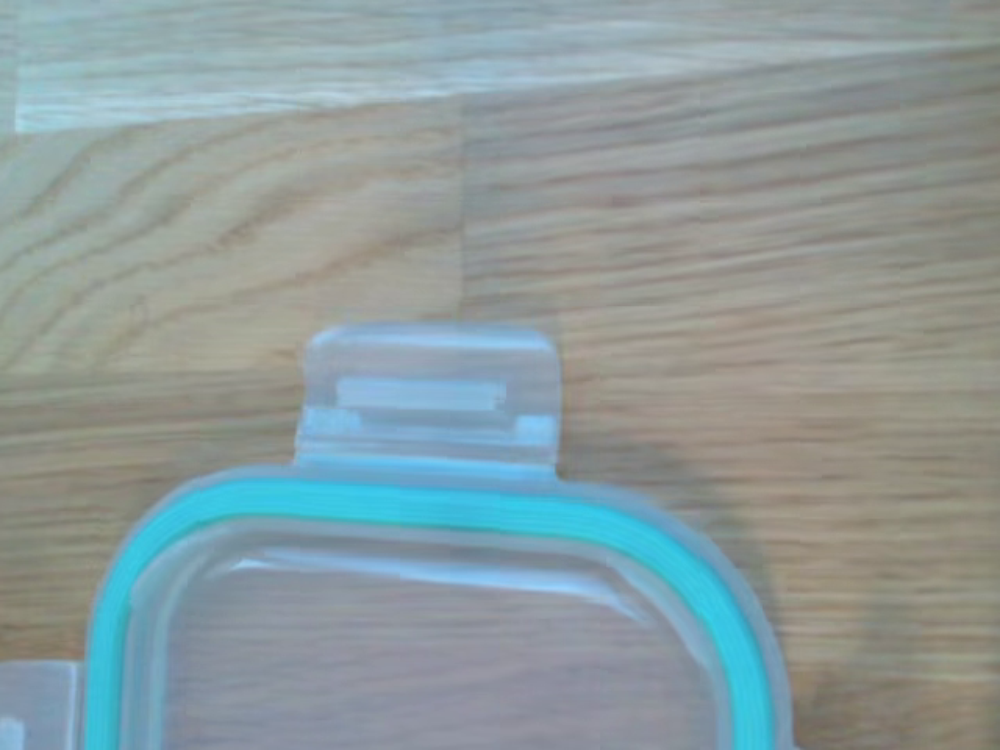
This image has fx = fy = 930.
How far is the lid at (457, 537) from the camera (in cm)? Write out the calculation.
True span ≈ 10.7 cm
Edges: (130, 537), (702, 537)
Span in the image = 702 − 130 = 572 px
Distance = focal length × true span ÷ span in the image = 930 × 10.7 ÷ 572 = 17.4 cm
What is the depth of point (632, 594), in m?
0.162
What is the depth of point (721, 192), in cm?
16.3
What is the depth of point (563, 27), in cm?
17.2
